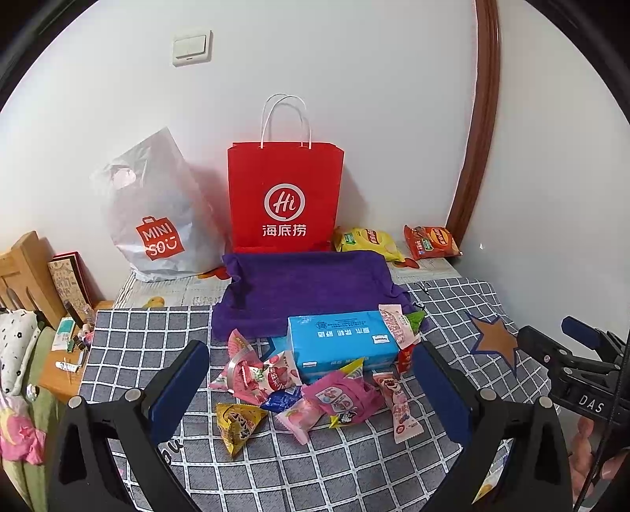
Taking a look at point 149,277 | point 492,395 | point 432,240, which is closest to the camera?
point 492,395

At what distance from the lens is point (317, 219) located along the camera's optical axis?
1.703 ft

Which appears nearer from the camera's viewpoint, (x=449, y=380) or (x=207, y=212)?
(x=449, y=380)

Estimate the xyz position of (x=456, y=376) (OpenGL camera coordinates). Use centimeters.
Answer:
(5.5, -3.9, -7.4)

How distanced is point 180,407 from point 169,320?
37.6 cm

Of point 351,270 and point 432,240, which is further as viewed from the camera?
point 432,240

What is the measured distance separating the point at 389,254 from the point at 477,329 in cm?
29.6

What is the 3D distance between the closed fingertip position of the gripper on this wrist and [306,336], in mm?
211

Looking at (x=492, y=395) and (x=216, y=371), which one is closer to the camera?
(x=492, y=395)

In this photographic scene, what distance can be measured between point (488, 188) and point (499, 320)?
403mm

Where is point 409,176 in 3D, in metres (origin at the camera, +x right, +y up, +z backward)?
(0.281, 0.278, -0.612)

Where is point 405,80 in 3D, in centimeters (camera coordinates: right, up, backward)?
(23.9, 48.8, -42.9)

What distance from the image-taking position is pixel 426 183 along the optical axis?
24.97 inches

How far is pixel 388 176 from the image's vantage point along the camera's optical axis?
1.978 feet

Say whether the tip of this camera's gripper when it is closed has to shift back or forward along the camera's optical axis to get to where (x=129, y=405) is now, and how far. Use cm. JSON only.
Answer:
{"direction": "back", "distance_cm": 7.7}

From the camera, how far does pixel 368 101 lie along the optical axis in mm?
462

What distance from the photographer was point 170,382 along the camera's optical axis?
71mm

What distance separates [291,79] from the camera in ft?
1.323

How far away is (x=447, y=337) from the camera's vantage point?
41.1 centimetres

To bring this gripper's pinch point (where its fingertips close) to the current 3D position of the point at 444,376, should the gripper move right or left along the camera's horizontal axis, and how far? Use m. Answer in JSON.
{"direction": "right", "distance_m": 0.051}

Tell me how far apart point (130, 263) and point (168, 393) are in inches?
20.68

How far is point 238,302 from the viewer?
429 mm

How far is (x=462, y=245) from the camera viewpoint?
721 millimetres

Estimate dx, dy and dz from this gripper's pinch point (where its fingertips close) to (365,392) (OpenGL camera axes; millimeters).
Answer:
(67, -110, -136)

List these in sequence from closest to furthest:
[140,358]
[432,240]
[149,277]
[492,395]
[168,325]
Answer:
[492,395] < [140,358] < [168,325] < [149,277] < [432,240]

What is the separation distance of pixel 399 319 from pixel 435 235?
454 mm

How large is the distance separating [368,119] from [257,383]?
1.960ft
